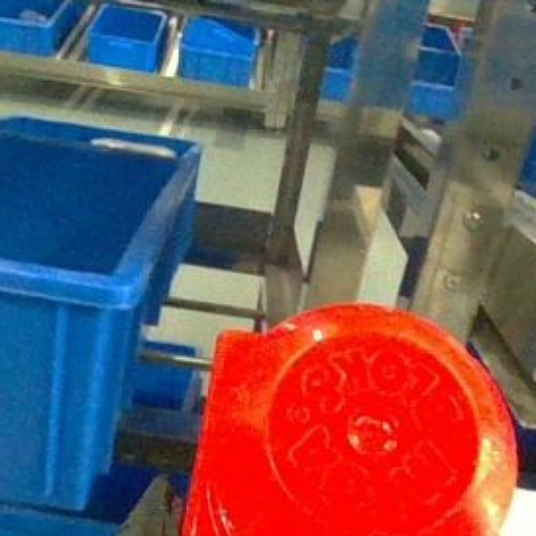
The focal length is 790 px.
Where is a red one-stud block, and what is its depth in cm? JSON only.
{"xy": [354, 485], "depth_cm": 7.2}
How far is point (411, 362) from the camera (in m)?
0.077
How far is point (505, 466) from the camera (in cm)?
7.5
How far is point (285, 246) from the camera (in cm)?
127.4
